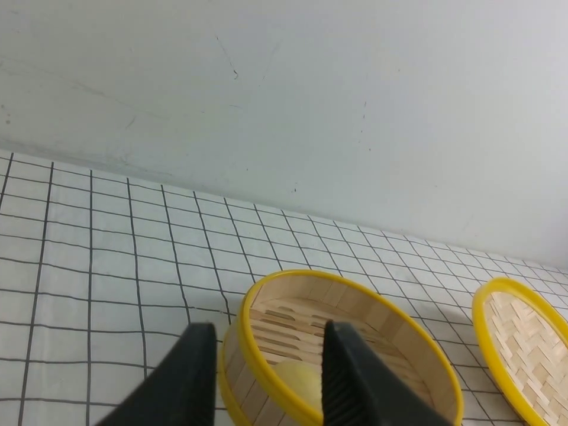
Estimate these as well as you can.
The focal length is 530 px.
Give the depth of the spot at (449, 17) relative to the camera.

69.4 cm

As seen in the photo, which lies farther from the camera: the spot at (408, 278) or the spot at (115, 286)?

the spot at (408, 278)

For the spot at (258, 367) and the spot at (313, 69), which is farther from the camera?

the spot at (313, 69)

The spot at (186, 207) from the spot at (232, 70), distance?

17.5 cm

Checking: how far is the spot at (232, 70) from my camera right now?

64.6 cm

